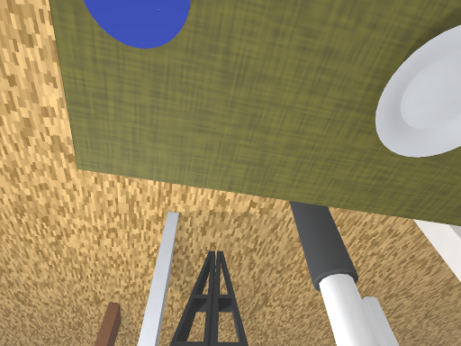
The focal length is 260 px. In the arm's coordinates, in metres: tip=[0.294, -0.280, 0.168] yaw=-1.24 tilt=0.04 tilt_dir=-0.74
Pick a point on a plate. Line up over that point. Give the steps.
Plate: at (424, 100)
Spot straight below the gripper: (220, 98)
Offset right in the image: about 0.242 m
Offset up in the image: about -0.005 m
Image right, in the arm's axes = (cos(yaw), sin(yaw)) = (cos(-1.24), sin(-1.24)) = (0.325, -0.946)
Image up, in the arm's axes = (-sin(yaw), cos(yaw)) = (0.946, 0.325)
Move = offset right * image right + offset up * image up = 0.242 * (0.325, -0.946) + (-0.005) * (0.946, 0.325) = (0.074, -0.231) m
Target = tip + move = (0.294, -0.280) + (0.074, -0.231) = (0.368, -0.511) m
Length of the move = sqrt(0.074^2 + (-0.231)^2) = 0.243 m
Lined up to begin with (within 0.02 m)? 0.243 >= 0.02, so no
